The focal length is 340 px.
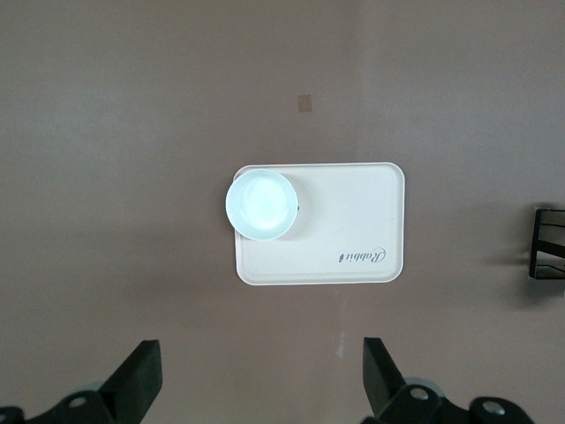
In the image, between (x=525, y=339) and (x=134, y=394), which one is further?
(x=525, y=339)

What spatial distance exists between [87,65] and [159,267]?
375 mm

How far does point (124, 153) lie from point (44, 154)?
0.145m

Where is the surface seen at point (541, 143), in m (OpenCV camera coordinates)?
(0.459, -0.130, 0.607)

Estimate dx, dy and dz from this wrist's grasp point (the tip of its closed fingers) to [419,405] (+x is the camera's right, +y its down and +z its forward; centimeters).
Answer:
(4.9, -0.7, -6.6)

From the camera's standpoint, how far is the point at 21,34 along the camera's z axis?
1.907 ft

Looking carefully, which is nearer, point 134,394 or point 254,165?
point 134,394

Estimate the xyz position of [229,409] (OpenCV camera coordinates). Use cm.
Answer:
(-11.0, 38.3, 67.3)

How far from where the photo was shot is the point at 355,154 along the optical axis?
60.9 centimetres

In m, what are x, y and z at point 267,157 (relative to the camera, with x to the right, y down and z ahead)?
(-0.031, -0.103, 0.609)

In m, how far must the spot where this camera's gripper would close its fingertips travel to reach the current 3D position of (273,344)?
0.525

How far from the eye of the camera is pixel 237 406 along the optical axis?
673 mm

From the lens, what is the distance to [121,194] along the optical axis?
61.7cm

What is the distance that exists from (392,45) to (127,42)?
1.494 feet

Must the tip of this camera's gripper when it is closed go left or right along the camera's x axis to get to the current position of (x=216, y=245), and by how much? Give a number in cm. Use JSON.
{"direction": "left", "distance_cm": 11.6}

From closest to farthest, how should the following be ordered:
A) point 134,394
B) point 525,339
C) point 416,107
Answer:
1. point 134,394
2. point 416,107
3. point 525,339

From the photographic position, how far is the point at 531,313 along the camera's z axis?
64.9 centimetres

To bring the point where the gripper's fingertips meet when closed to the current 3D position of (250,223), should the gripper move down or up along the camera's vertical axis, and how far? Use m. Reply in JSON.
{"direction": "up", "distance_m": 0.050}

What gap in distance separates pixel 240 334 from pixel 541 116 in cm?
67.6

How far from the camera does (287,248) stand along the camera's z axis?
63.1cm

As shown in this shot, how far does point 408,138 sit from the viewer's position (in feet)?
1.987

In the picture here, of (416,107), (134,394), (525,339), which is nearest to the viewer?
(134,394)

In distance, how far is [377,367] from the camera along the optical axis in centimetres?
12.4

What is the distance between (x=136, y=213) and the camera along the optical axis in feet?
2.040

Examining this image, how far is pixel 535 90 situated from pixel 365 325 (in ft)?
1.703

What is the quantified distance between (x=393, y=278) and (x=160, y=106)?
0.523m
